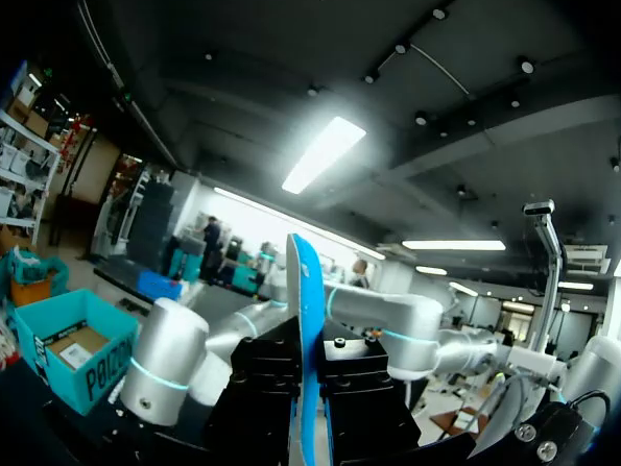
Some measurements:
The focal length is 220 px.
I need to know which of the spot at pixel (x=202, y=83) and the spot at pixel (x=369, y=78) is farther from the camera. Reply in plain English.
=> It would be the spot at pixel (x=202, y=83).
Which is nearer to us in this shot, the spot at pixel (x=373, y=240) or the spot at pixel (x=407, y=125)? Reply in plain English.
=> Closer: the spot at pixel (x=407, y=125)
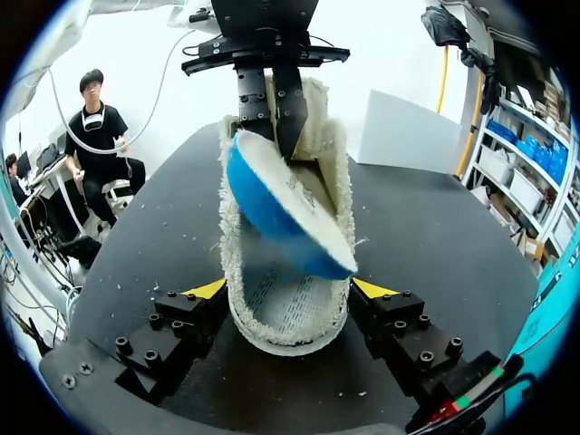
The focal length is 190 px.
I need to know which of the spot at pixel (x=216, y=77) and the spot at pixel (x=244, y=91) is farther from the camera. Reply in plain English.
=> It would be the spot at pixel (x=216, y=77).
Which is nearer to us in this shot, the spot at pixel (x=430, y=103) or the spot at pixel (x=197, y=185)? Reply in plain English.
=> Closer: the spot at pixel (x=197, y=185)
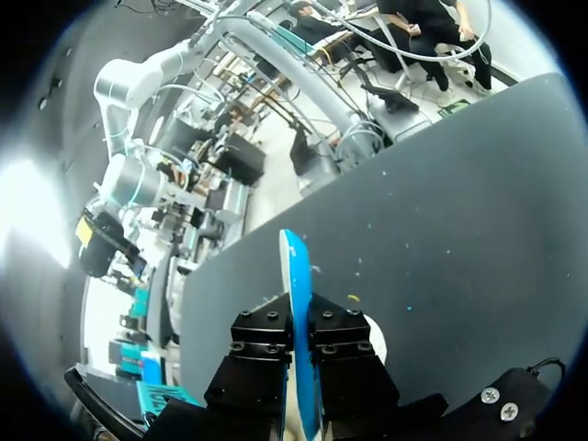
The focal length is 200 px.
I need to know which of the spot at pixel (x=207, y=228) and the spot at pixel (x=302, y=369) is farther from the camera. Reply in plain English.
=> It would be the spot at pixel (x=207, y=228).
Which is nearer to us in this shot, the spot at pixel (x=202, y=225) or the spot at pixel (x=325, y=83)? Reply in plain English.
=> Closer: the spot at pixel (x=325, y=83)
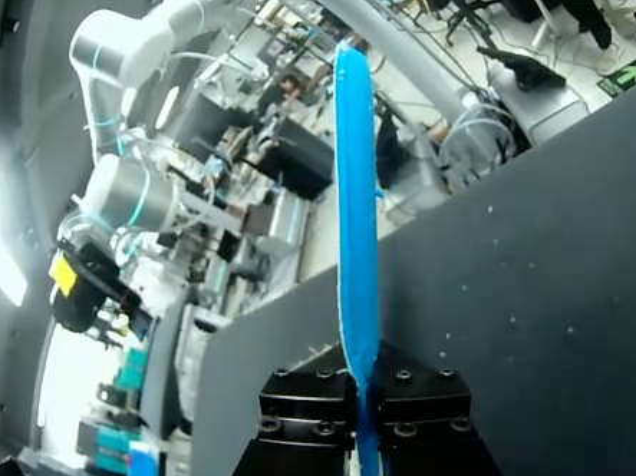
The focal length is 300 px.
I need to know which of the spot at pixel (x=303, y=427) and the spot at pixel (x=228, y=79) is farther from the camera. Reply in plain English.
=> It would be the spot at pixel (x=228, y=79).
Which is nearer to us in this shot, the spot at pixel (x=375, y=376) or the spot at pixel (x=556, y=265)? Reply in plain English.
=> Closer: the spot at pixel (x=375, y=376)
